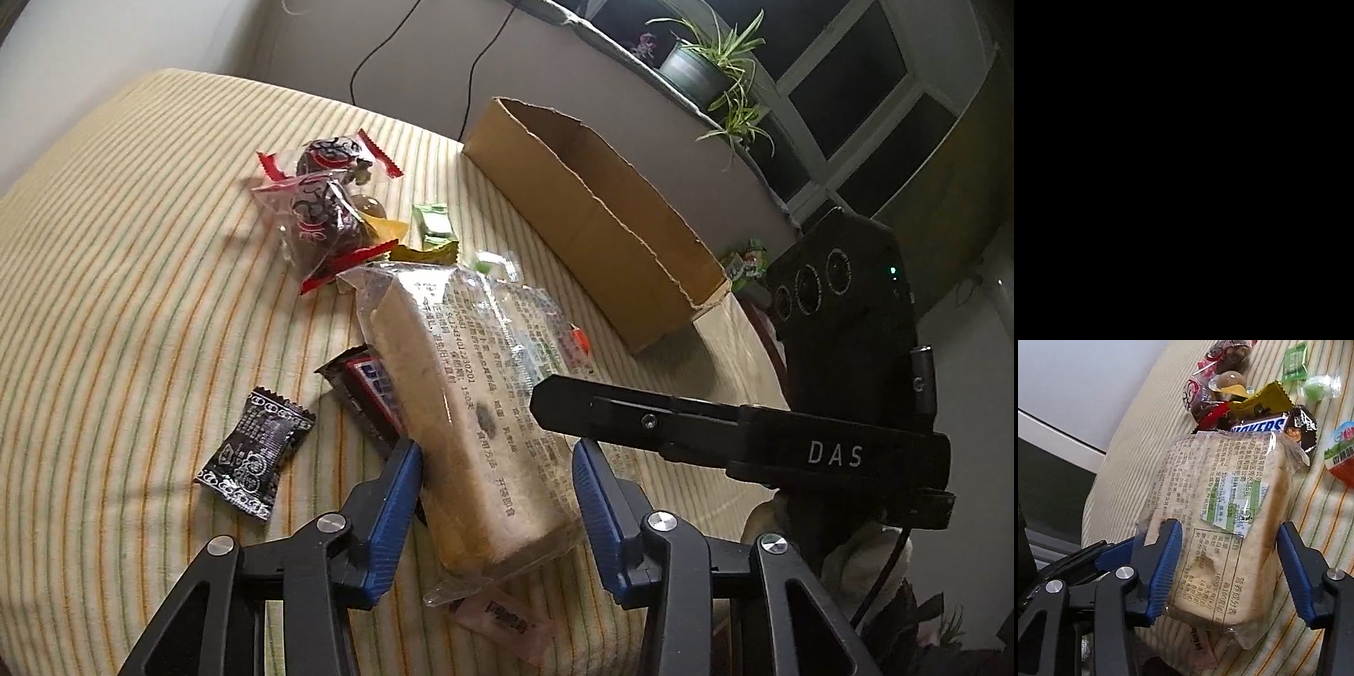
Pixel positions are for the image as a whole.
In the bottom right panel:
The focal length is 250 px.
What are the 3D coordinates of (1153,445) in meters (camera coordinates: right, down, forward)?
(-0.040, -0.075, 0.289)

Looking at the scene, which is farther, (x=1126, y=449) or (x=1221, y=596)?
(x=1126, y=449)

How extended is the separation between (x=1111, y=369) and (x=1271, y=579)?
43.5 centimetres

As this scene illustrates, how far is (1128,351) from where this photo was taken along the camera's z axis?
386 mm

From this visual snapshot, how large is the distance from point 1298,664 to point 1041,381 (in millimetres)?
481

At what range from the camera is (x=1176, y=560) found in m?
0.11

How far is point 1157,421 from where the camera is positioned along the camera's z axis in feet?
1.01

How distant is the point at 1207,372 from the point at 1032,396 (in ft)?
1.05

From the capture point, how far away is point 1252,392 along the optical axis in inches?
7.40

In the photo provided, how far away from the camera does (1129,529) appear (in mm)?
270

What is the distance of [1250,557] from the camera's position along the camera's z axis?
10.6 centimetres

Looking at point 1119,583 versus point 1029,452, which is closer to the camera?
point 1119,583

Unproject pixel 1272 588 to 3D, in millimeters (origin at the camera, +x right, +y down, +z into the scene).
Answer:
(42, 43, 117)

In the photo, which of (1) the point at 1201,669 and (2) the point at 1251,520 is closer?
(2) the point at 1251,520

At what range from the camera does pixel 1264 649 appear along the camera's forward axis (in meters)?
0.12

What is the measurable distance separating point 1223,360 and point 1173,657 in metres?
0.27

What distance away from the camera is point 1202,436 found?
14.0 cm

